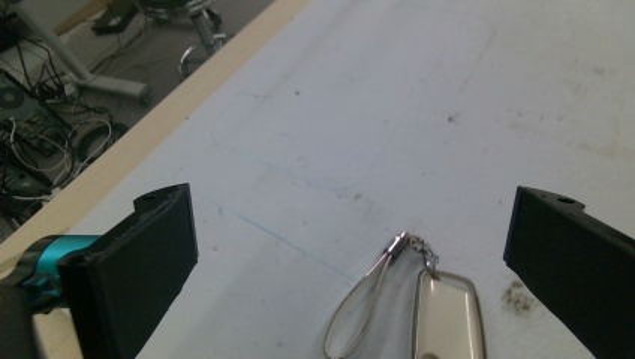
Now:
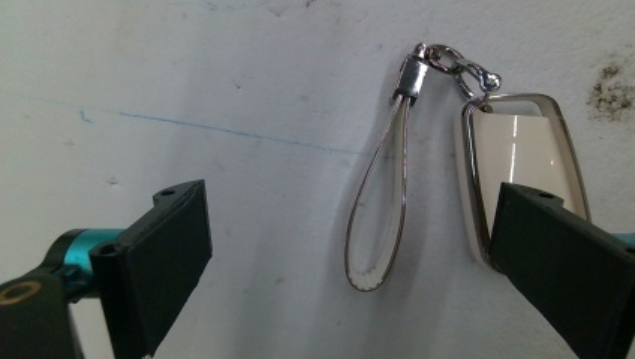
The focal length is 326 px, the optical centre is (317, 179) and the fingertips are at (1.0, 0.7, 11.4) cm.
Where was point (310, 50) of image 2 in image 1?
[350, 218]
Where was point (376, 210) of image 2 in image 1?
[356, 320]
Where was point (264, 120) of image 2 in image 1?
[311, 245]
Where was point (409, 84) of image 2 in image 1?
[389, 246]
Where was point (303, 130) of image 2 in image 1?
[331, 257]
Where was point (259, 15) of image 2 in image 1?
[330, 195]
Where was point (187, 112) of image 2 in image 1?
[273, 227]
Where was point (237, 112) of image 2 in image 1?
[299, 236]
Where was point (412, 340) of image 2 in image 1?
out of view
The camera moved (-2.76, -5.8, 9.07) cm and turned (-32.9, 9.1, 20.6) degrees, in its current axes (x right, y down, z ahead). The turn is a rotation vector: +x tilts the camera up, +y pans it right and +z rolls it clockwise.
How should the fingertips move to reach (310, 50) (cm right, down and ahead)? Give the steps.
Same point in image 1: (350, 218)
Lens distortion: small
Corrected for the turn = (350, 218) rotated by (32.9, -9.1, -20.6) degrees = (275, 18)
Shift in x = 275 − 310 = -35 px
Pixels from centre = 275 − 317 = -42 px
Depth = (focal length × move right − pixels from centre × move ahead) ÷ shift = (326 × (-2.76) − (-42) × 9.07) ÷ (-35) = (-899.76 − (-380.94)) ÷ (-35) = -518.82 ÷ (-35) = 14.8 cm
Right of the camera = (x − centre x) × depth ÷ focal length = (310 − 317) × 14.8 ÷ 326 = -0.3 cm
Down from the camera = (y − centre y) × depth ÷ focal length = (50 − 179) × 14.8 ÷ 326 = -5.9 cm
From the fingertips = (right, down, depth) − fingertips = (-0.3, -5.9, 14.8) − (1.0, 0.7, 11.4) = (-1.3, -6.6, 3.4) cm
Is that point where the fingertips would close? no
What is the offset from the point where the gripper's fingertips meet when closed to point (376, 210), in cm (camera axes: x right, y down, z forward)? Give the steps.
Same point in image 1: (356, 320)
Lens distortion: small
Corrected for the turn = (356, 320) rotated by (32.9, -9.1, -20.6) degrees = (314, 116)
Shift in y = 116 − 210 = -94 px
Pixels from centre = 116 − 179 = -63 px
Depth = (focal length × move down − pixels from centre × move ahead) ÷ shift = (326 × (-5.8) − (-63) × 9.07) ÷ (-94) = (-1890.8 − (-571.41)) ÷ (-94) = -1319.39 ÷ (-94) = 14.0 cm
Right of the camera = (x − centre x) × depth ÷ focal length = (376 − 317) × 14.0 ÷ 326 = 2.5 cm
Down from the camera = (y − centre y) × depth ÷ focal length = (210 − 179) × 14.0 ÷ 326 = 1.3 cm
From the fingertips = (right, down, depth) − fingertips = (2.5, 1.3, 14.0) − (1.0, 0.7, 11.4) = (1.5, 0.6, 2.6) cm
Is that point where the fingertips would close? no
